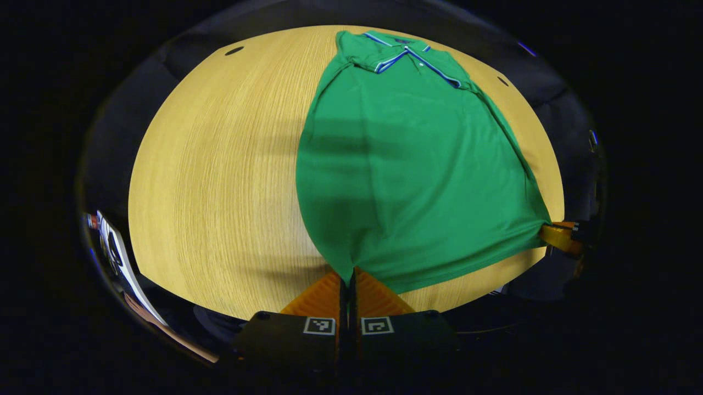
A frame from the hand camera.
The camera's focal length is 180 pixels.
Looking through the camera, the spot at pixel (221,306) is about 17.0 centimetres away.
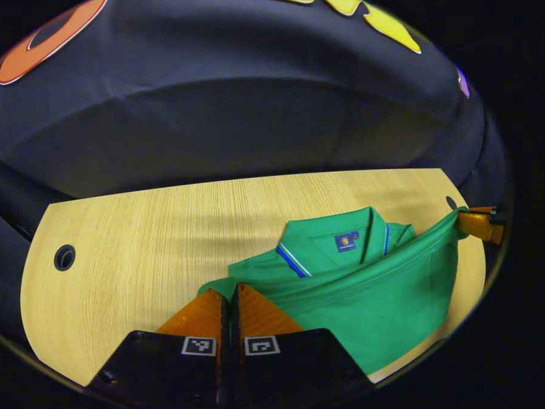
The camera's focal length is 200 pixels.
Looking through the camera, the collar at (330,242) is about 24.2 centimetres away.
